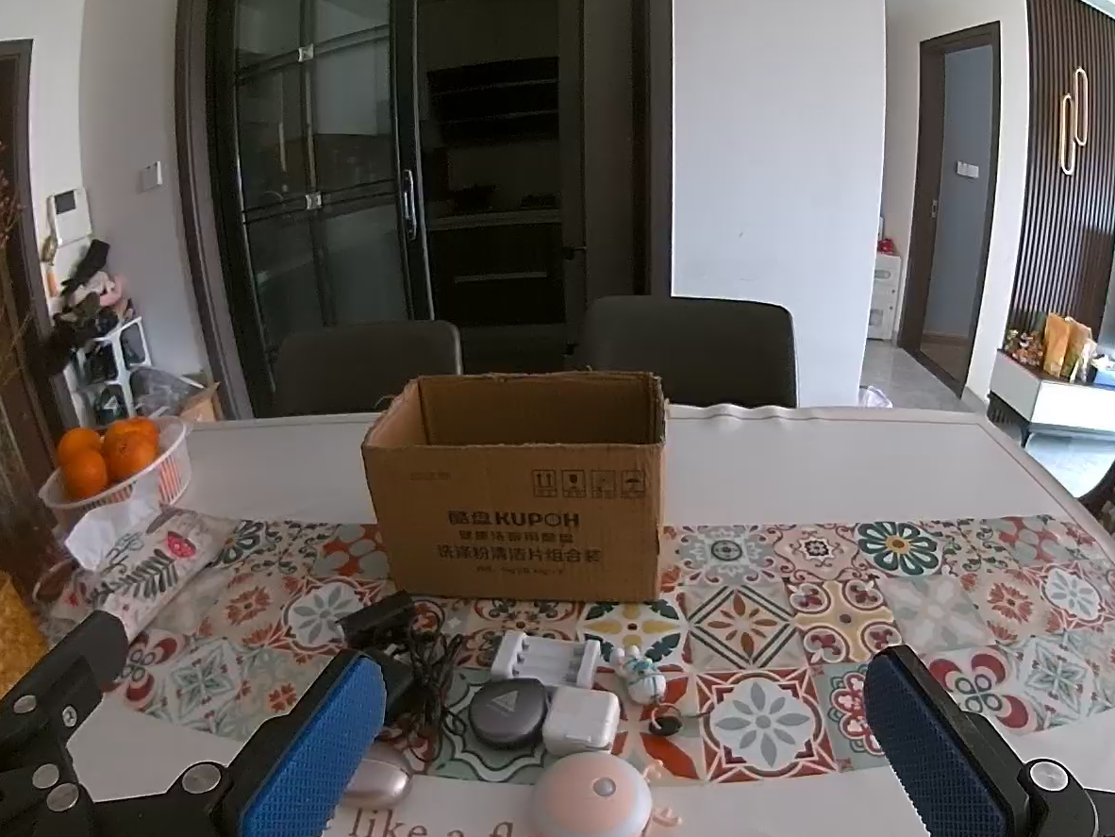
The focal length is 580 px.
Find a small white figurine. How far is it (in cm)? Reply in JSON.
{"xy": [640, 677], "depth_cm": 39.2}
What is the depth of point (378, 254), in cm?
160.8
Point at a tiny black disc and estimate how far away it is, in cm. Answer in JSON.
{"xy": [668, 724], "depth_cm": 37.8}
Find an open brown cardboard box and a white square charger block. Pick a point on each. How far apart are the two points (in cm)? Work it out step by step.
Open brown cardboard box: at (520, 497), depth ≈ 43.0 cm
White square charger block: at (581, 719), depth ≈ 35.8 cm
Gap in the image plane ≈ 15.2 cm
Depth gap = 43.0 - 35.8 = 7.2 cm
Total distance = sqrt(gap in the image plane^2 + depth gap^2) = sqrt(15.2^2 + 7.2^2) = 16.8 cm
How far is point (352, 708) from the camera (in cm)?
9.4
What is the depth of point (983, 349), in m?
2.552
